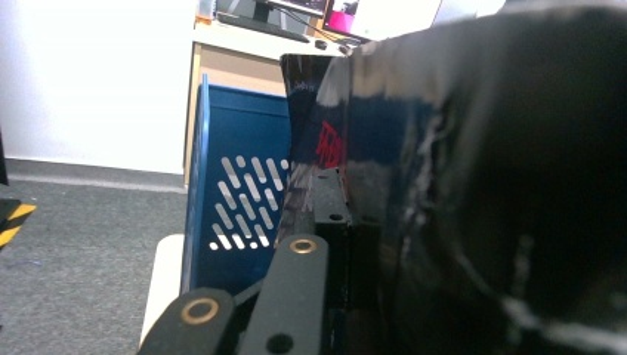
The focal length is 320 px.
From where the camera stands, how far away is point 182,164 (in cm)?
153.5

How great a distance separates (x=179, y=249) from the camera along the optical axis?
0.426 metres

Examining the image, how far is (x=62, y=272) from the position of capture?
1.024 meters

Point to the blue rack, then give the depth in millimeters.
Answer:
[235,193], 237 millimeters

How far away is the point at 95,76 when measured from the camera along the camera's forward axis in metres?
1.239

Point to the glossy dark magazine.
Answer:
(459, 184)

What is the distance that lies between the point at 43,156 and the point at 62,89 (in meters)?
0.321

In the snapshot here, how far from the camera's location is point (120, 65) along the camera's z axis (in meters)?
1.243

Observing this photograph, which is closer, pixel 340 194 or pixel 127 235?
pixel 340 194

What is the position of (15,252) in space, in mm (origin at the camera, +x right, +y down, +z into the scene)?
(-981, 245, 1047)

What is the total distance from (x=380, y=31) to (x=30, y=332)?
195.2 centimetres

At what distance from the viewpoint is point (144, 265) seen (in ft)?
3.700

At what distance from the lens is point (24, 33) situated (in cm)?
112.2

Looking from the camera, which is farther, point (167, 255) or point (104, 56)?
point (104, 56)

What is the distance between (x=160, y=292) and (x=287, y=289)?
36.5 centimetres

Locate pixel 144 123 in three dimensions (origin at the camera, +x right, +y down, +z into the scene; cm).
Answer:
(-73.7, -23.5, 138.5)

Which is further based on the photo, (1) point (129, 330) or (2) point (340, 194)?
(1) point (129, 330)

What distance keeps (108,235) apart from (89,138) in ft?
1.497

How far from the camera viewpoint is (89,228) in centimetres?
120.5
